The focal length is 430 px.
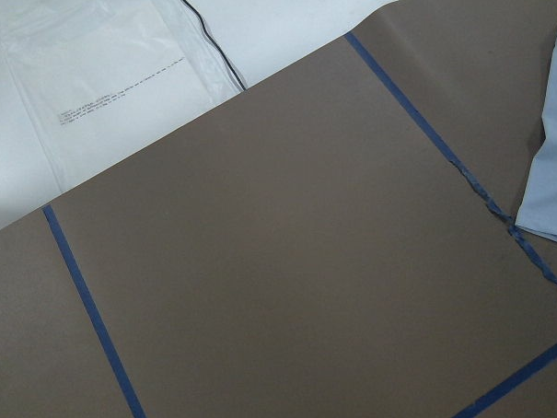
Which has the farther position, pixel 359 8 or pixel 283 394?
pixel 359 8

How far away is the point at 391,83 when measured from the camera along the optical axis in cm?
49.2

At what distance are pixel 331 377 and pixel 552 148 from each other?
332 millimetres

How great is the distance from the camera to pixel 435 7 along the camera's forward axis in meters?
0.520

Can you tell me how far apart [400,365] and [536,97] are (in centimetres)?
33.0

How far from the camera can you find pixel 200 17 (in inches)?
26.19

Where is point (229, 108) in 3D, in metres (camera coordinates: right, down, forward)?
(-0.057, -0.117, 0.495)

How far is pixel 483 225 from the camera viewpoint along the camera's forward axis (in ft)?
1.435

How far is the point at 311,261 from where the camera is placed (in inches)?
17.18

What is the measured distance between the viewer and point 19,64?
25.95 inches

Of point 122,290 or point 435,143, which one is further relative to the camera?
point 435,143

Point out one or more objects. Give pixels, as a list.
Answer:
- clear plastic sheet (98, 86)

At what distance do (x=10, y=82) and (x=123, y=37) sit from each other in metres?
0.186

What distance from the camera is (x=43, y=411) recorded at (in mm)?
407

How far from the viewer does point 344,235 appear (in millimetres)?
443

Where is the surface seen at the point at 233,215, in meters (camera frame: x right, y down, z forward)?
(-0.048, 0.007, 0.456)

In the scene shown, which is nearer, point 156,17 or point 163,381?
point 163,381

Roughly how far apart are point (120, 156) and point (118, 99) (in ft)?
0.306
